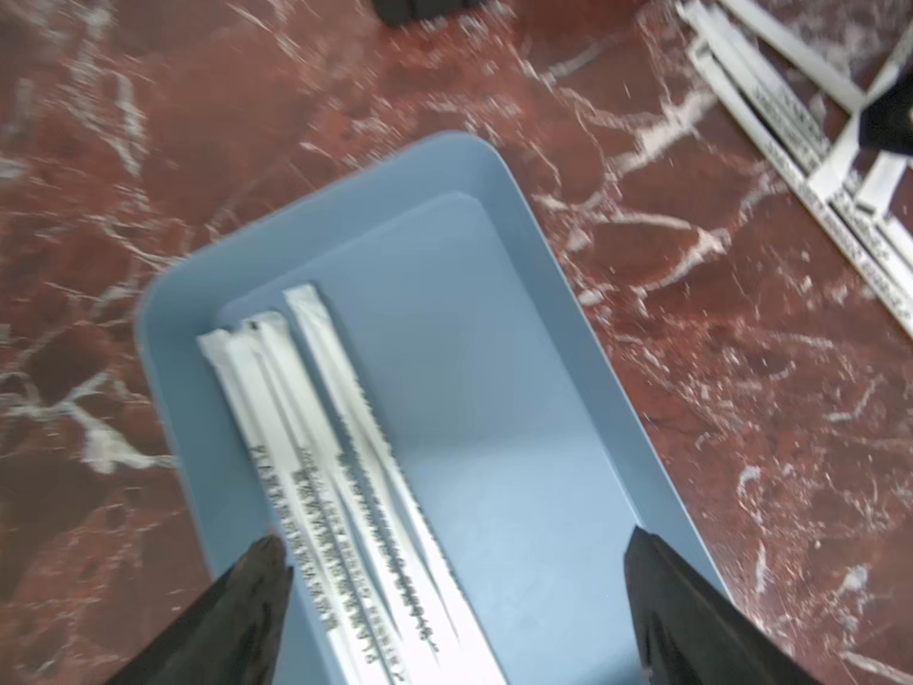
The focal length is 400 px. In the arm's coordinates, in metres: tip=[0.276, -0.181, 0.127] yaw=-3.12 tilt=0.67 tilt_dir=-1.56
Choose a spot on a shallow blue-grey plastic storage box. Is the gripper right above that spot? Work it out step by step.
Shallow blue-grey plastic storage box: pixel (523, 450)
Spot straight below the gripper: (454, 479)
Gap right in the image ≈ 0.035 m
Gap up in the image ≈ 0.013 m
Image right, in the arm's axes = (cos(yaw), sin(yaw)) = (cos(-3.12), sin(-3.12)) = (-1.000, -0.022)
Image up, in the arm's axes = (-sin(yaw), cos(yaw)) = (0.022, -1.000)
Move = gap right · image right + gap up · image up = 0.035 · (-1.000, -0.022) + 0.013 · (0.022, -1.000) = (-0.035, -0.014) m
Target = tip + move = (0.276, -0.181) + (-0.035, -0.014) = (0.241, -0.195) m
Distance to move = √((-0.035)² + (-0.014)²) = 0.038 m
Lined up (within 0.02 m)? 0.038 ≥ 0.02, so no
